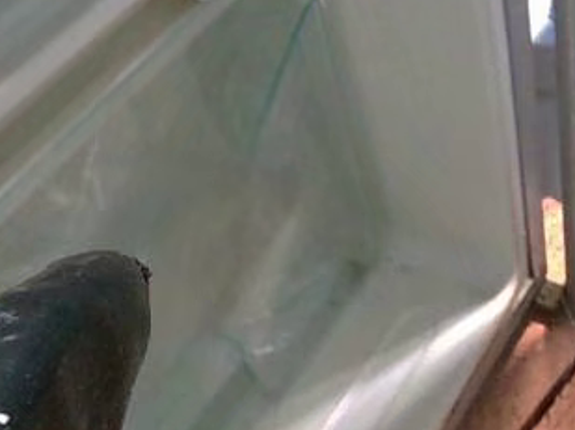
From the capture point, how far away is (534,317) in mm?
472

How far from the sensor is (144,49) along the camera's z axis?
28.6cm

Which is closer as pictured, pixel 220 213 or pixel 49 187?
pixel 49 187

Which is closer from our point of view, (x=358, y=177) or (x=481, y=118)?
(x=481, y=118)

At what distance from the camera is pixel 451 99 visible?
364mm

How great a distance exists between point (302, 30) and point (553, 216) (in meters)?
0.16

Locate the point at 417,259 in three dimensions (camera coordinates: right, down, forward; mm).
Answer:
(81, 28, 467)

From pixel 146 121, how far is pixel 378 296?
0.699 ft

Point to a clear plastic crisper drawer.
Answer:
(240, 222)

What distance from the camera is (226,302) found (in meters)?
0.39

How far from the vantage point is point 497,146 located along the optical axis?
1.220ft

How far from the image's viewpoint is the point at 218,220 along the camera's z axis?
0.37 metres

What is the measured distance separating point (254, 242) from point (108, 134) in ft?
0.41

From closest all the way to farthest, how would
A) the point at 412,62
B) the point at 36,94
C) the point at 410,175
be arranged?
the point at 36,94 < the point at 412,62 < the point at 410,175

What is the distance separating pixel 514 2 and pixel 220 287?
0.632 ft

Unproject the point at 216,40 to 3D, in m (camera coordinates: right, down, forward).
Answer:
(-0.028, -0.071, 0.315)

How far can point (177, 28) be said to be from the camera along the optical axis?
0.968 ft

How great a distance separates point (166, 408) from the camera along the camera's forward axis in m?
0.38
